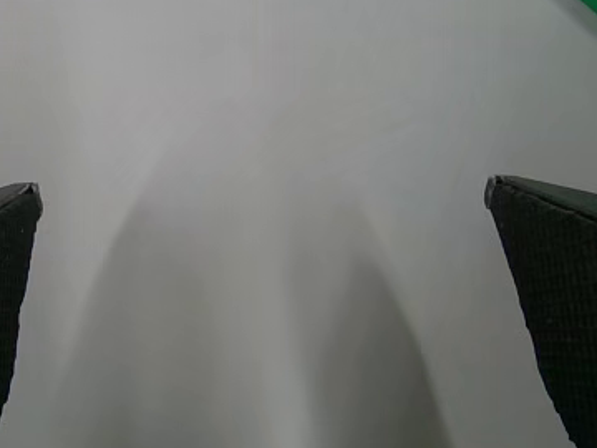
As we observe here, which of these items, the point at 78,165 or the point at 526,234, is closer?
the point at 526,234

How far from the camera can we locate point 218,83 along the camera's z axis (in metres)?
0.151

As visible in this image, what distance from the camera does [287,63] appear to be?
0.159 metres

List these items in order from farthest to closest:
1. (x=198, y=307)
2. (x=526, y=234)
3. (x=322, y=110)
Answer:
(x=322, y=110), (x=198, y=307), (x=526, y=234)

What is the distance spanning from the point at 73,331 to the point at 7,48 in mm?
76

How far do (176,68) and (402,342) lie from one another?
8.0cm

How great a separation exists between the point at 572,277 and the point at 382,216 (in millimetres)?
57

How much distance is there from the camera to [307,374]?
11.7 cm

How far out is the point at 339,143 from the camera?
148 millimetres

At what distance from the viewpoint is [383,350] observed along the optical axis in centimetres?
12.2

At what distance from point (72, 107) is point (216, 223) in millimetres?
43

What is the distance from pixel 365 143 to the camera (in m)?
0.149

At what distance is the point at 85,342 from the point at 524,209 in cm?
7.3

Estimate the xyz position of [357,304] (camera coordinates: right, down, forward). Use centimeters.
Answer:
(1.1, 1.5, 12.6)

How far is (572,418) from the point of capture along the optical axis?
0.278 ft

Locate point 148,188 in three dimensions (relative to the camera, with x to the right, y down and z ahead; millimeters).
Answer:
(-31, -7, 131)

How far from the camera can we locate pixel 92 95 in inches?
5.58

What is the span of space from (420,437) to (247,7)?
0.112 m

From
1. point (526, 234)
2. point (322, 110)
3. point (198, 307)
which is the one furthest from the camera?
point (322, 110)

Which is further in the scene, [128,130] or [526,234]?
[128,130]

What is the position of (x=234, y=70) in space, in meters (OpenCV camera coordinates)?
(-0.015, -0.037, 0.155)

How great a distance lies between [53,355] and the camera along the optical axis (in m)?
0.108

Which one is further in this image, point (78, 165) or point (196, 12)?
point (196, 12)
